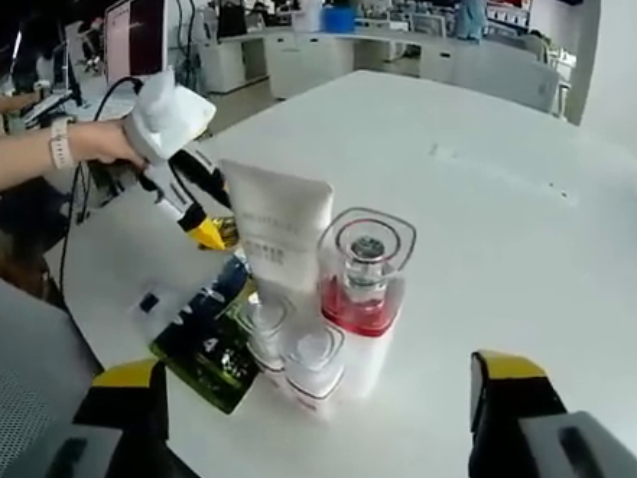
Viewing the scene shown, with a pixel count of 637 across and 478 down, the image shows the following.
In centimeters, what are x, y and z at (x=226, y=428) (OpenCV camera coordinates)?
(-7.5, 15.5, 20.5)

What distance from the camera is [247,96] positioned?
122.94 inches

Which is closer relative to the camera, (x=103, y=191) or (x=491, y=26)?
(x=103, y=191)

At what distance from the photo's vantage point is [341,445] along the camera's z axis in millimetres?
194

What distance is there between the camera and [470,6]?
213.0cm

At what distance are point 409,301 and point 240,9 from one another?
373.8 cm

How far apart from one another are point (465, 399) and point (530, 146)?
59.7cm

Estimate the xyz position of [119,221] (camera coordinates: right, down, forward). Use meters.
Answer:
(-0.320, -0.024, 0.413)

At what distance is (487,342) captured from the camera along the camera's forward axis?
0.25 metres

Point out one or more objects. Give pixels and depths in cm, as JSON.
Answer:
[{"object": "sachet", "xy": [204, 344], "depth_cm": 26.2}, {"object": "white tube", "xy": [279, 227], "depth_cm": 14.1}, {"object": "round white table", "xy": [553, 270], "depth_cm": 29.6}]

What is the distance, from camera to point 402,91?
80.5 cm

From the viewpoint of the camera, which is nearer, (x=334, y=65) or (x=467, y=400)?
(x=467, y=400)

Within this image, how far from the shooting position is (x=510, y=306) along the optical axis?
0.27 metres

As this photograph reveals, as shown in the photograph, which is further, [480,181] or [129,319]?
[480,181]

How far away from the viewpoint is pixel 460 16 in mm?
2265

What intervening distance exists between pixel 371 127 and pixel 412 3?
15.450 ft

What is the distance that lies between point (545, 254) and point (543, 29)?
16.122ft

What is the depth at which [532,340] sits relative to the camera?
238 mm
